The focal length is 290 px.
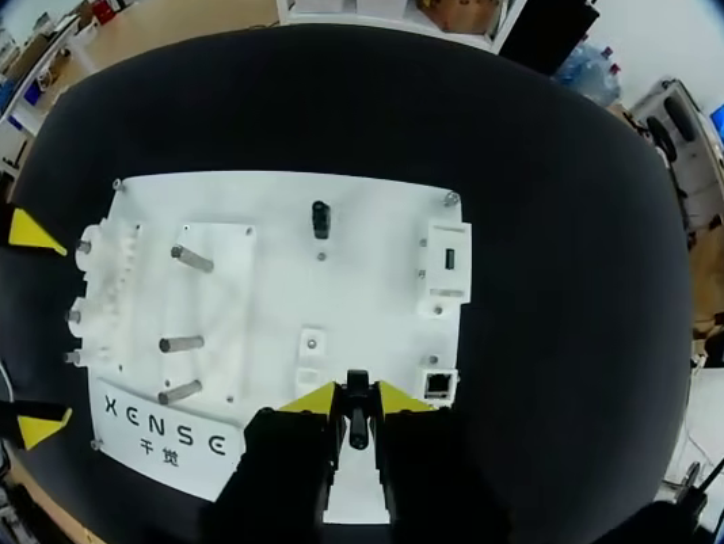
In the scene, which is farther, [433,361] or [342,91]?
[342,91]

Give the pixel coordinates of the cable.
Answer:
(355,429)

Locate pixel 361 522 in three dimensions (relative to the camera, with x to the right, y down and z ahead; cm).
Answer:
(-0.2, 17.6, 14.4)

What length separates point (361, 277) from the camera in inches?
6.93

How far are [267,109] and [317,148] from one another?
2.61 inches

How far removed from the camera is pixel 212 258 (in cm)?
17.2

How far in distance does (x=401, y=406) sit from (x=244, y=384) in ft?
0.39

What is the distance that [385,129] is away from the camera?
20.6 cm

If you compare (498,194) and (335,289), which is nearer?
(335,289)

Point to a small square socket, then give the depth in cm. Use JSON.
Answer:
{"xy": [439, 383], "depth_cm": 15.4}

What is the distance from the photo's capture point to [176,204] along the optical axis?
180 millimetres

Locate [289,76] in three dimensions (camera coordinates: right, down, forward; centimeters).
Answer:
(-6.8, -18.2, 21.6)

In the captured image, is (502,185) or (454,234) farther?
(502,185)

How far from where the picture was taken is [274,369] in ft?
0.53

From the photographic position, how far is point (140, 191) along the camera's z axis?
180 mm

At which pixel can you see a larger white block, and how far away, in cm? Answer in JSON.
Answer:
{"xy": [445, 263], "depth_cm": 15.9}

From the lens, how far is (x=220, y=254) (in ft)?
0.56

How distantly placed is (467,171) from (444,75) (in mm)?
118

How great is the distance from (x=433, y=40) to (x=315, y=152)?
21.3 centimetres

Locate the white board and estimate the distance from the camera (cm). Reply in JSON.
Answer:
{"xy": [358, 223], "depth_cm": 18.3}

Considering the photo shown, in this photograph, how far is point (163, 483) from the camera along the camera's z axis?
138mm
